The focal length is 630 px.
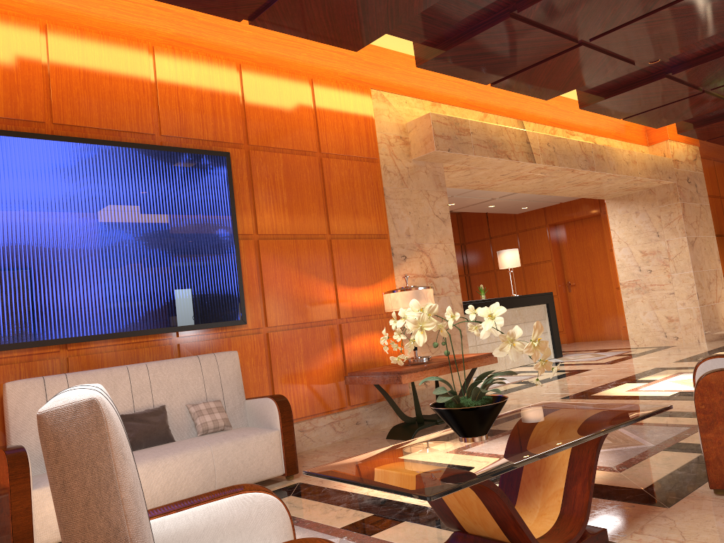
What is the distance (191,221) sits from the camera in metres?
4.96

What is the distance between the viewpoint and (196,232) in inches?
195

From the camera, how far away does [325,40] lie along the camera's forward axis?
5.00 meters

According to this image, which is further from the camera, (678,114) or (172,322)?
(678,114)

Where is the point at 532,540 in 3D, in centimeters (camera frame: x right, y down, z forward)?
(63, 109, 232)

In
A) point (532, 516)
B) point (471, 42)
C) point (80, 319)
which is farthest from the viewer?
point (471, 42)

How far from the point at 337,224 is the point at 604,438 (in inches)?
145

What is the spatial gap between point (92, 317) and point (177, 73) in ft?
6.93

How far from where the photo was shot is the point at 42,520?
3346mm

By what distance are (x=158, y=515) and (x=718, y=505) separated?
8.33 feet

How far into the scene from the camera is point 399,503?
3.53 m

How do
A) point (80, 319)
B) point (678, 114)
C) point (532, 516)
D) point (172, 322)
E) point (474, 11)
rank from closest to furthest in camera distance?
point (532, 516) < point (80, 319) < point (172, 322) < point (474, 11) < point (678, 114)

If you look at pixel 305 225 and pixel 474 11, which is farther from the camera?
pixel 305 225

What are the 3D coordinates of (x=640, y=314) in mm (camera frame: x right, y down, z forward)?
(4988, 1229, 11233)

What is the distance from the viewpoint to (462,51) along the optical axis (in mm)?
5525

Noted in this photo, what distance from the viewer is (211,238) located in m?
5.05

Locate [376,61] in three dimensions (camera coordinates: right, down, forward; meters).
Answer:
(0.16, -2.00, 6.80)

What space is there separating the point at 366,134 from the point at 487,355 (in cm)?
252

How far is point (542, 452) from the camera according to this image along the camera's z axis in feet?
7.46

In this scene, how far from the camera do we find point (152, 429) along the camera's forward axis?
13.4ft

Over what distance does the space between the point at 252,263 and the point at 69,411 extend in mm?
4126

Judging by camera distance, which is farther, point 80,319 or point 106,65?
point 106,65

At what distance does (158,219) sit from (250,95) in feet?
4.96
